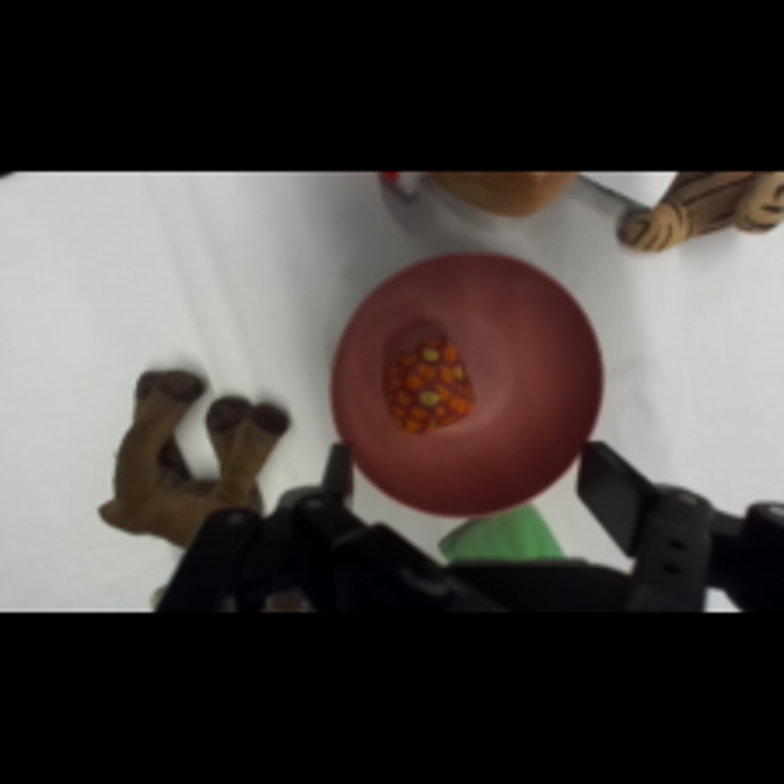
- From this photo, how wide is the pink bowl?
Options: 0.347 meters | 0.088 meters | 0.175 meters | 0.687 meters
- 0.175 meters
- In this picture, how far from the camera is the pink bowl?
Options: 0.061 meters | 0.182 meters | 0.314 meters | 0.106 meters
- 0.314 meters
